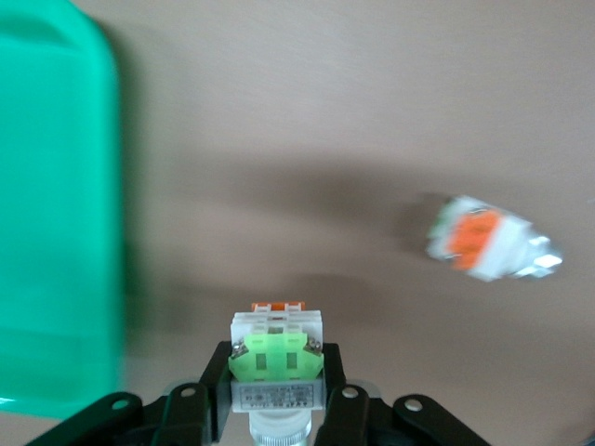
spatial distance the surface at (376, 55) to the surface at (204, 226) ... 14.8 cm
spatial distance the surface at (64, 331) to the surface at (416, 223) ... 26.6 cm
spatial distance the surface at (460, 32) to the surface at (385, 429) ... 19.8 cm
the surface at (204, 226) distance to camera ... 23.8 cm
